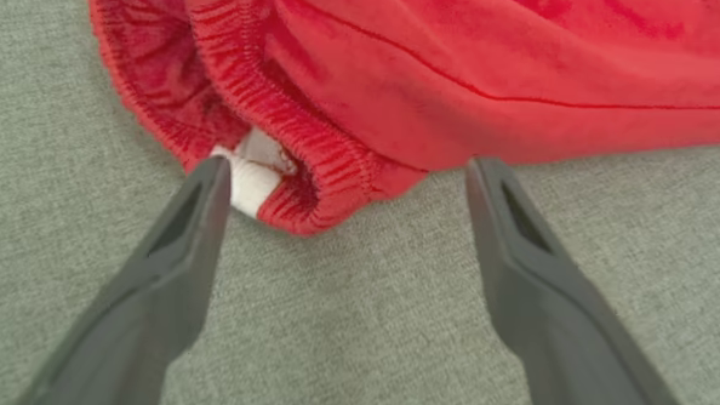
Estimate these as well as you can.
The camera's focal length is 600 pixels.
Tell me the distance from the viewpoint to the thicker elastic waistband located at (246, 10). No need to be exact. 5 inches
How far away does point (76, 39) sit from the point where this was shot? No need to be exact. 6 inches
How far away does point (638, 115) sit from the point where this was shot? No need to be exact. 7 inches
